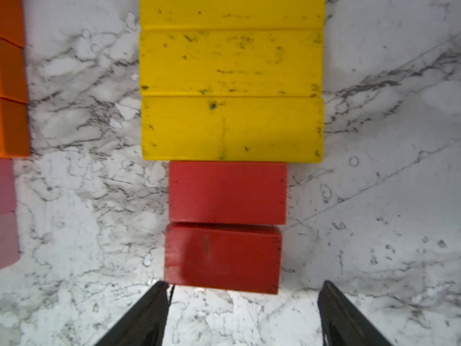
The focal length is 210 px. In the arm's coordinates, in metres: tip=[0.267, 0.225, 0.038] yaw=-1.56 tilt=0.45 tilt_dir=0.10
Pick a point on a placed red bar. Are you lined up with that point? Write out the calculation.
Placed red bar: pixel (216, 256)
Spot straight below the gripper: (247, 290)
Error right in the picture ≈ -0.015 m
Error up in the picture ≈ 0.015 m
Picture right, in the arm's axes = (cos(yaw), sin(yaw)) = (cos(-1.56), sin(-1.56)) = (0.011, -1.000)
Picture up, in the arm's axes = (-sin(yaw), cos(yaw)) = (1.000, 0.011)
Move = error right · picture right + error up · picture up = -0.015 · (0.011, -1.000) + 0.015 · (1.000, 0.011) = (0.015, 0.015) m
Target = tip + move = (0.267, 0.225) + (0.015, 0.015) = (0.282, 0.240) m
Distance to move = √(0.015² + 0.015²) = 0.021 m
Lined up (within 0.02 m)? 0.021 ≥ 0.02, so no
